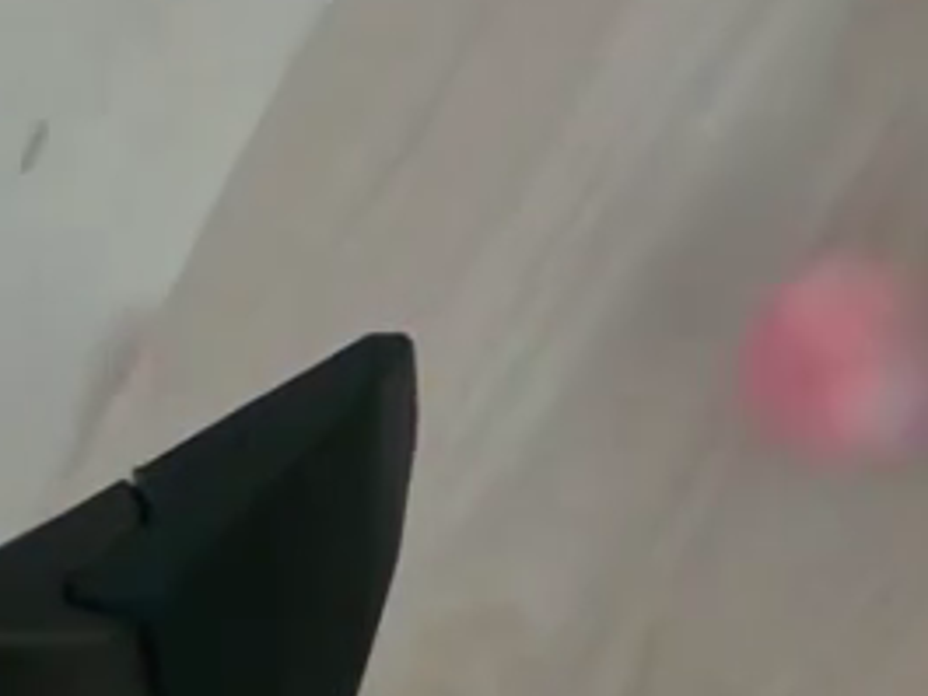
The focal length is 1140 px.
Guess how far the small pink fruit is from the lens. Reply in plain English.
The camera is 0.183 metres from the small pink fruit.

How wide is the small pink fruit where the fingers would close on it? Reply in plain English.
That'd be about 0.028 metres.

